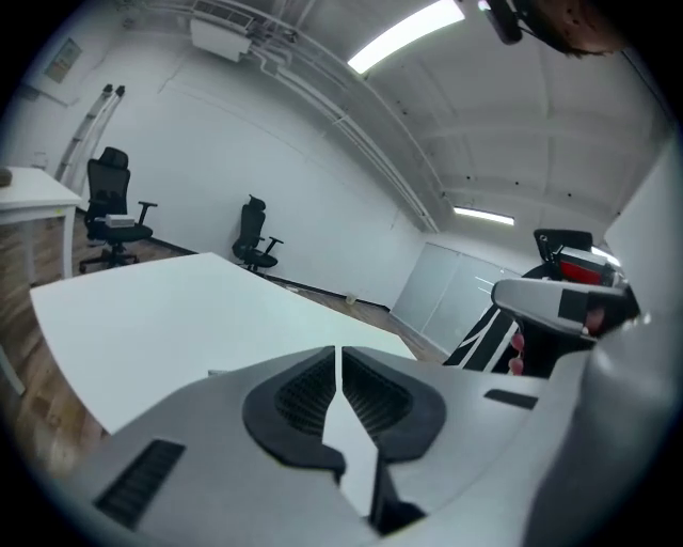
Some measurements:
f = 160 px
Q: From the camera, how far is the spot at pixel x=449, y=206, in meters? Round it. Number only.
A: 3.66
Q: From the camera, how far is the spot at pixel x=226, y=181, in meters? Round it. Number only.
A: 1.73
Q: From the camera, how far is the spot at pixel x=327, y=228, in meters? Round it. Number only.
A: 2.80
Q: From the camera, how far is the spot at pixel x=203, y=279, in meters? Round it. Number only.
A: 0.37
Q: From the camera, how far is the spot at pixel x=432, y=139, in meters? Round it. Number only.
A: 2.32
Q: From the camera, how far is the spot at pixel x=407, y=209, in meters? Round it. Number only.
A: 3.75
